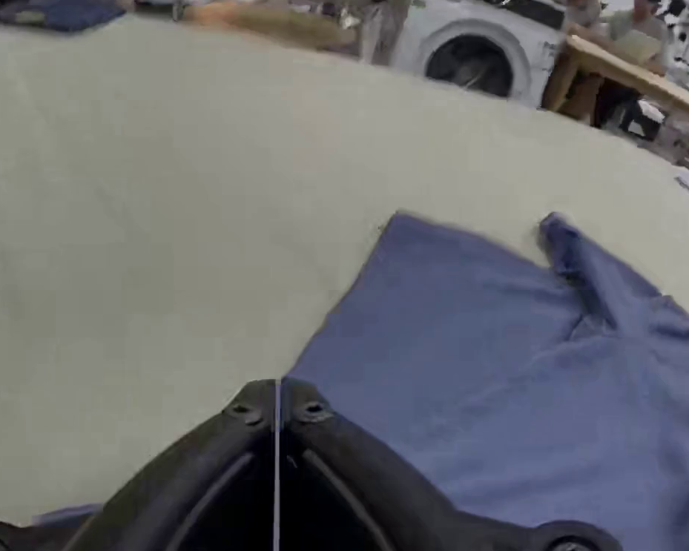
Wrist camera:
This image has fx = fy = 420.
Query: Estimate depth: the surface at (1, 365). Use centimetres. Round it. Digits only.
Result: 20
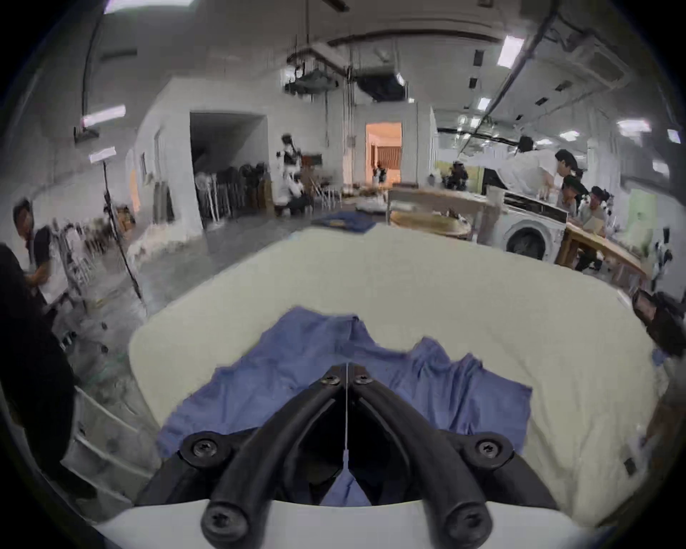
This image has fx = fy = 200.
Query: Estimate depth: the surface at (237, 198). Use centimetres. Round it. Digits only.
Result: 393
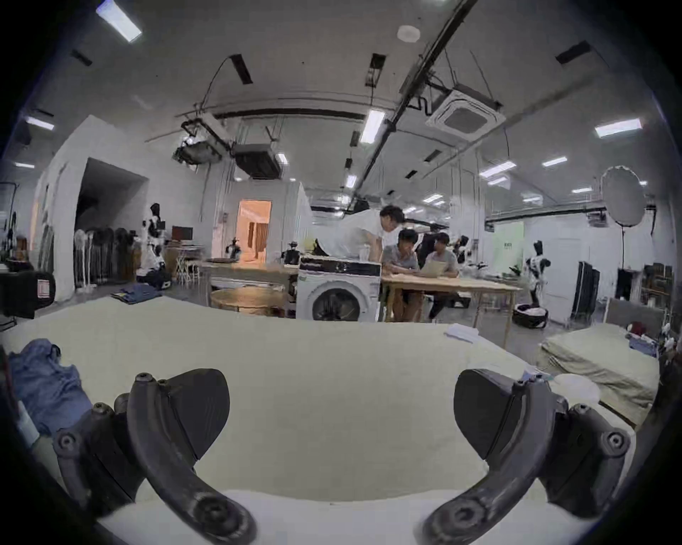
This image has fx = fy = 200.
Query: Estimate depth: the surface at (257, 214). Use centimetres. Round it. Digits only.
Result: 594
